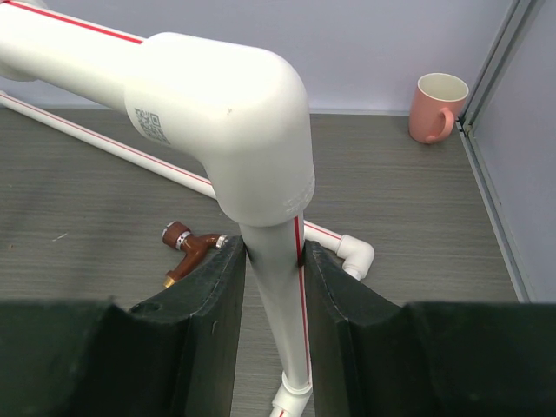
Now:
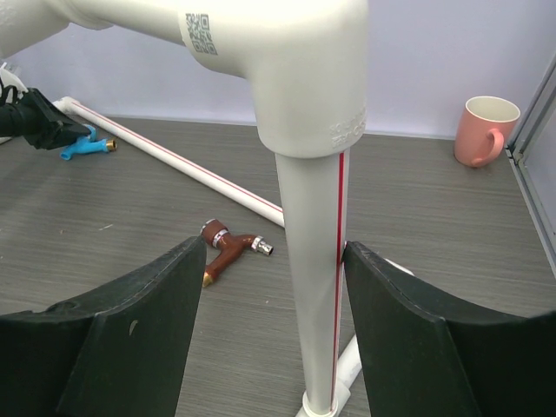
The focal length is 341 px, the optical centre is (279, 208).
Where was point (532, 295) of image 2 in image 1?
[481, 269]
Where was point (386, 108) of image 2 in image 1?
[341, 86]
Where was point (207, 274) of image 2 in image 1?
[173, 280]
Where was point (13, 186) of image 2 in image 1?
out of view
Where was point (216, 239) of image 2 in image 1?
[179, 242]
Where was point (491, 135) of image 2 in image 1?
[442, 114]
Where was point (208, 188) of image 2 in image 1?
[166, 185]
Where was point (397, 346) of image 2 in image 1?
on the gripper
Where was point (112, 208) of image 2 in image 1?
[64, 216]
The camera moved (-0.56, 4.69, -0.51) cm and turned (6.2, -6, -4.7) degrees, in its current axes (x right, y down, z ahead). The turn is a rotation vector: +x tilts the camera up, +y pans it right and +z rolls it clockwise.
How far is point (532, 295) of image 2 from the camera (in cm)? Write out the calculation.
Match in image 1: (481, 269)
Lens distortion: small
With the camera's turn undone = (481, 269) rotated by (-6.2, 6, 4.7) degrees = (532, 334)
Shift in y = 334 - 295 = 39 px
Pixels from centre = 334 - 208 = 126 px
Depth = (focal length * move down - pixels from centre * move ahead) / shift = (341 * 4.69 - 126 * (-0.51)) / 39 = (1599.29 - (-64.26)) / 39 = 1663.55 / 39 = 42.7 cm
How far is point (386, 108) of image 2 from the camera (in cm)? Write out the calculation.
Match in image 1: (341, 86)
Lens distortion: small
With the camera's turn undone = (341, 86) rotated by (-6.2, 6, 4.7) degrees = (385, 130)
Shift in y = 130 - 108 = 22 px
Pixels from centre = 130 - 208 = -78 px
Depth = (focal length * move down - pixels from centre * move ahead) / shift = (341 * 4.69 - (-78) * (-0.51)) / 22 = (1599.29 - 39.78) / 22 = 1559.51 / 22 = 70.9 cm
